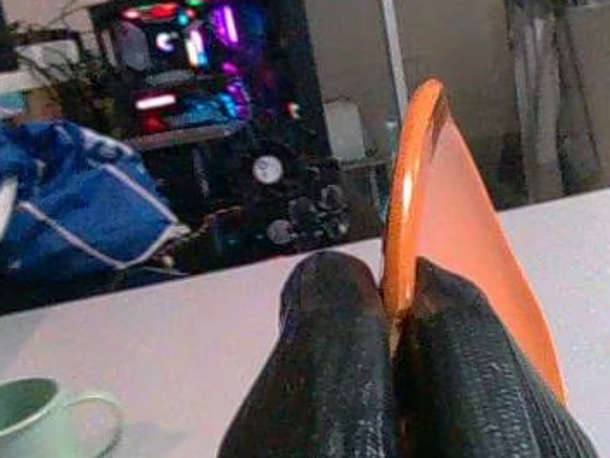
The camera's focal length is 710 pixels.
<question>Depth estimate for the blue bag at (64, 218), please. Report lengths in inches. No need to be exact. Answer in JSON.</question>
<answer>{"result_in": 38}</answer>
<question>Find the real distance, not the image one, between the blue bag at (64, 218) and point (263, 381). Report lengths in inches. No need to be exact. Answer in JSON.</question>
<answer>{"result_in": 38}</answer>
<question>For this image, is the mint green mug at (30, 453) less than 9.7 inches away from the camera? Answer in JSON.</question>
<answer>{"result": false}</answer>
